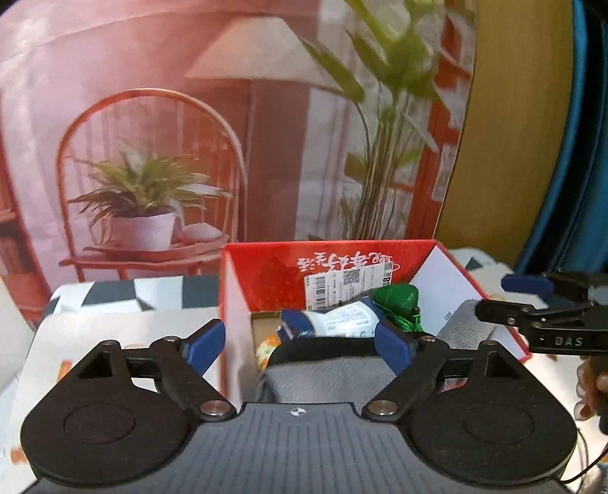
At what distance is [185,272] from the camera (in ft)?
1.933

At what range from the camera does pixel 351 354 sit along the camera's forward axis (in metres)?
0.240

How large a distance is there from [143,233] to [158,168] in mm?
144

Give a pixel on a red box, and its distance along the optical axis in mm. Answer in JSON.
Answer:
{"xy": [266, 266], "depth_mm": 334}

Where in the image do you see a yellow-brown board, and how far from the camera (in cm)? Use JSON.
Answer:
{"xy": [513, 133], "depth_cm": 50.4}

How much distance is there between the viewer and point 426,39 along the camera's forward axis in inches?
15.72

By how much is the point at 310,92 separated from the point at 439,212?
439 millimetres

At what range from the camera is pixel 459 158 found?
0.572 m

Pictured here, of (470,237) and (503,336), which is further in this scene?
(470,237)

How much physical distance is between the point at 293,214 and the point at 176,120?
0.297m

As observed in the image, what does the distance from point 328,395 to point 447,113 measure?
603 millimetres

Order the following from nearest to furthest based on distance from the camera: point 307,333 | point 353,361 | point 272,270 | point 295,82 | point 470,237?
point 353,361, point 307,333, point 272,270, point 295,82, point 470,237

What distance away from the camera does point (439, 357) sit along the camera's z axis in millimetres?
81

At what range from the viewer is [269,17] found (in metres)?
0.340

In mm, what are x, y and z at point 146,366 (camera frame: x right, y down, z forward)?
(-53, 38, 82)

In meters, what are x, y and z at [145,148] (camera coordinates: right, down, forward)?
(-0.271, -0.189, 0.419)

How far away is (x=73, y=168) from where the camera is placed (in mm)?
389

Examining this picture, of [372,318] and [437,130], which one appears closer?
[372,318]

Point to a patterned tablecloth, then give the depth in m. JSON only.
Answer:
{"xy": [114, 296], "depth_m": 0.390}

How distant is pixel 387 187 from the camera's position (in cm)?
58.3

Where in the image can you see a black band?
(326, 347)

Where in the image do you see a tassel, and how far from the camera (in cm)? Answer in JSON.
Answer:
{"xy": [395, 300], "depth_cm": 33.7}

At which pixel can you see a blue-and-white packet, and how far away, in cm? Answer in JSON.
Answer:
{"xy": [338, 320], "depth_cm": 30.3}
